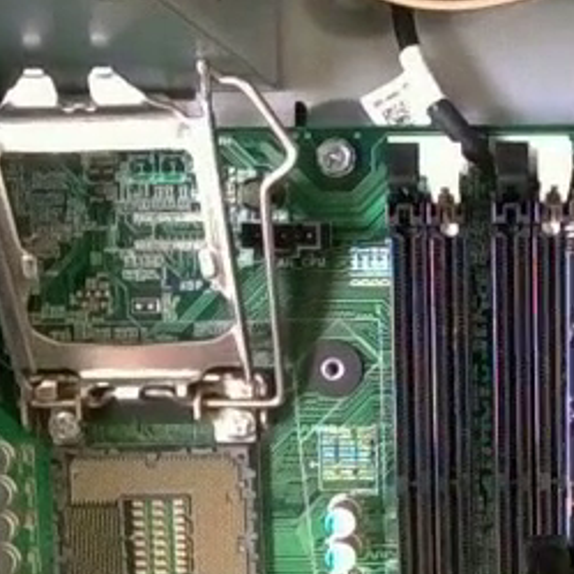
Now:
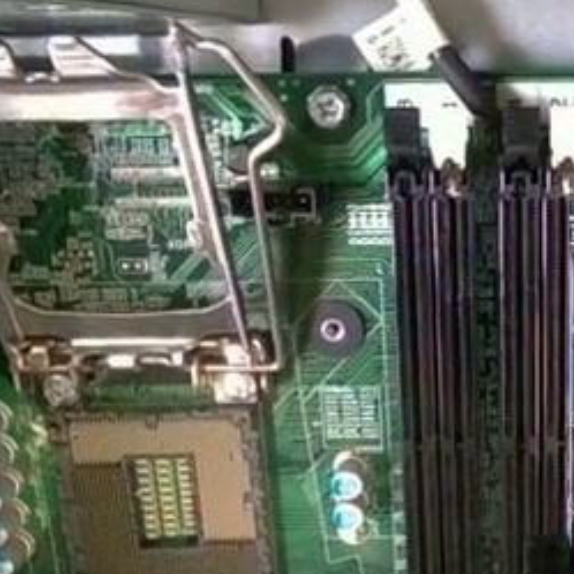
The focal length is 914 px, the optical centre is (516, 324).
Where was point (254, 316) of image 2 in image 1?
[258, 355]
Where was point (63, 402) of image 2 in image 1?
[67, 439]
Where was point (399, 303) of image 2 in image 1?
[397, 336]
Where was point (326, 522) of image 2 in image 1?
[318, 570]
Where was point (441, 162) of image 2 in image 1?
[437, 194]
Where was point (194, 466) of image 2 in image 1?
[190, 508]
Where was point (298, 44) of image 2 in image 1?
[310, 107]
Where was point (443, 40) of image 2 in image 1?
[442, 94]
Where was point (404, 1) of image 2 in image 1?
[407, 64]
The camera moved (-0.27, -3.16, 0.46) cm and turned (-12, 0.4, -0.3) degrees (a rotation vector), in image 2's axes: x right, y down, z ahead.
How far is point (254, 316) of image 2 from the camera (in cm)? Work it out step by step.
Same point in image 1: (258, 355)
Lens distortion: small
Corrected for the turn = (258, 355) rotated by (12, -0.4, 0.3) degrees = (247, 160)
Disparity in y = 160 - 316 = -156 px
Pixels from centre = 160 - 324 = -164 px
Depth = (focal length * move down - pixels from centre * move ahead) / disparity = (914 * (-3.16) - (-164) * 0.46) / (-156) = (-2888.24 - (-75.44)) / (-156) = -2812.8 / (-156) = 18.0 cm
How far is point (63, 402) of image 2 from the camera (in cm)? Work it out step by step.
Same point in image 1: (67, 439)
Lens distortion: small
Corrected for the turn = (67, 439) rotated by (12, -0.4, 0.3) degrees = (61, 244)
Disparity in y = 244 - 402 = -158 px
Pixels from centre = 244 - 324 = -80 px
Depth = (focal length * move down - pixels from centre * move ahead) / disparity = (914 * (-3.16) - (-80) * 0.46) / (-158) = (-2888.24 - (-36.8)) / (-158) = -2851.44 / (-158) = 18.0 cm
